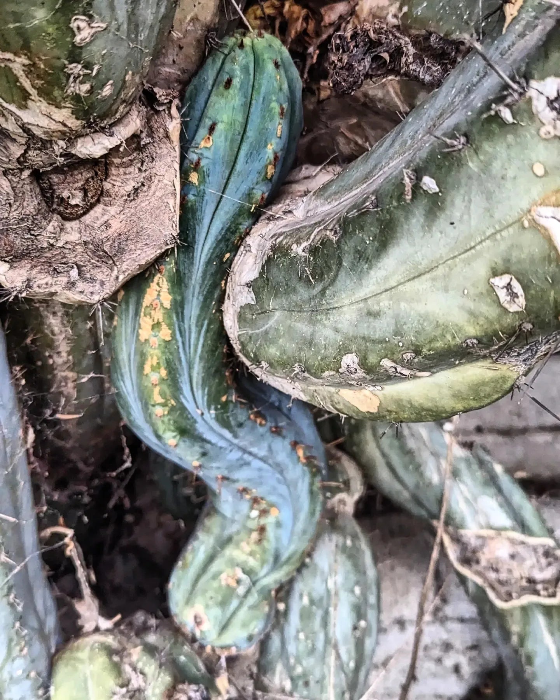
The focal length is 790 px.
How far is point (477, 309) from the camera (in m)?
0.269
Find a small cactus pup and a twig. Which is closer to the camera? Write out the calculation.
Small cactus pup: pixel (191, 353), depth ≈ 37.7 cm
Twig: pixel (81, 575), depth ≈ 43.1 cm
Comparison: 37.7 < 43.1
Closer: small cactus pup
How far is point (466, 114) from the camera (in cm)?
26.4
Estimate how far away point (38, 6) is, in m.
0.255
